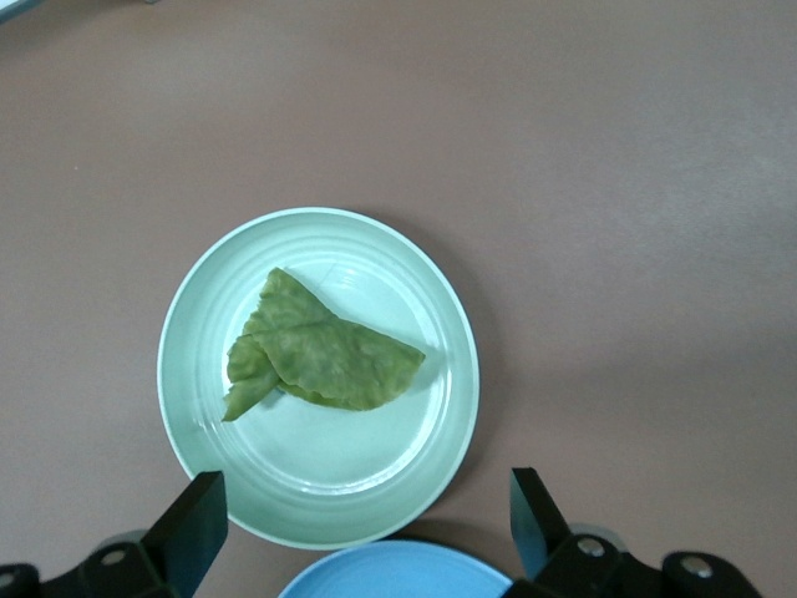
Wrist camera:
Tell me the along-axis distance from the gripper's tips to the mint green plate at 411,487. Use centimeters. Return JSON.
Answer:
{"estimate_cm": 10.3}
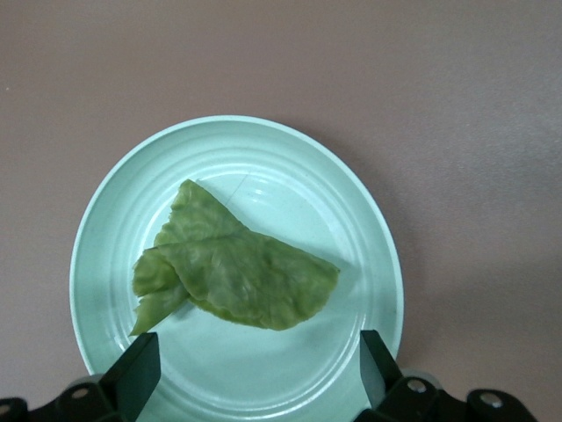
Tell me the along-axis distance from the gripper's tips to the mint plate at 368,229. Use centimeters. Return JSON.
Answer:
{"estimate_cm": 1.8}
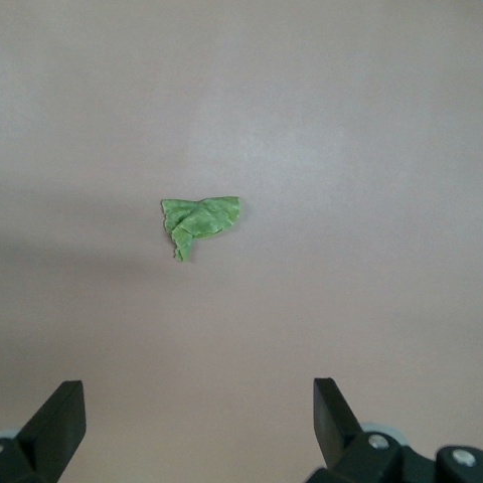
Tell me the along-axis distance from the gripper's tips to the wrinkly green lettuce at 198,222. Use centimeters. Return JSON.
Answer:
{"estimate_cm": 40.3}
